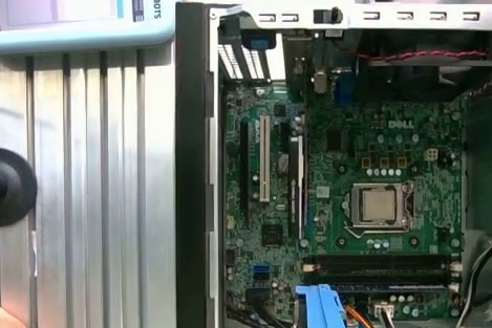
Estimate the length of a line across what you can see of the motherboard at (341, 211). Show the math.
Physical span ~ 19.6 cm
Edges: (341, 295), (343, 102)
Span in pixels = sqrt((343 - 341)**2 + (295 - 102)**2) = 193 px
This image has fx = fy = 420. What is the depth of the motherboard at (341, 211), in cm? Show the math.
Depth = focal length * physical span / span in pixels = 420 * 19.6 / 193 = 42.7 cm
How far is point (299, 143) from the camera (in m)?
0.358
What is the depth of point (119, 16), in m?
0.410
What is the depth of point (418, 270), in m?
0.425
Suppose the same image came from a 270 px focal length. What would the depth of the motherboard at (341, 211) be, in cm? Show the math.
Depth = focal length * physical span / span in pixels = 270 * 19.6 / 193 = 27.4 cm
